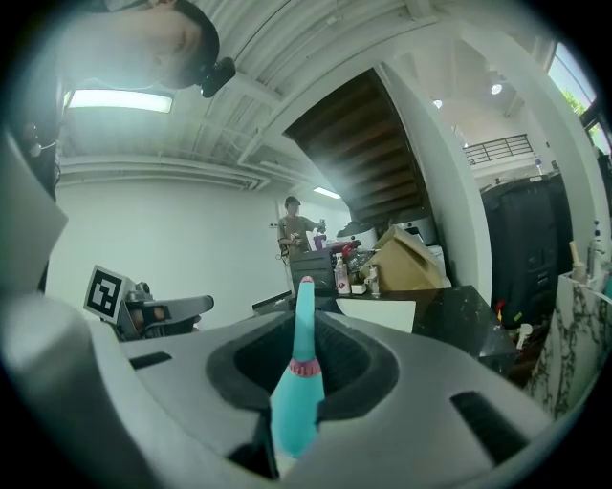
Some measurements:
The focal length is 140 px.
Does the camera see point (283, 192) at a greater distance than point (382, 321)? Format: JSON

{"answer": true}

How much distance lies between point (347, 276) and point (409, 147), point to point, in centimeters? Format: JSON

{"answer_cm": 194}

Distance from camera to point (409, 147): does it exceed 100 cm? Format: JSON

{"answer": true}

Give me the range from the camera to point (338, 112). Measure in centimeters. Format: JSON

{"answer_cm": 133}

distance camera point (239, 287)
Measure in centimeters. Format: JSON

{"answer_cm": 218}

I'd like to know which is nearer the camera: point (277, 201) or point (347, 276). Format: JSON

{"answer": "point (347, 276)"}

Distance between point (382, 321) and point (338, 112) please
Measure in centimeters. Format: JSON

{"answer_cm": 203}

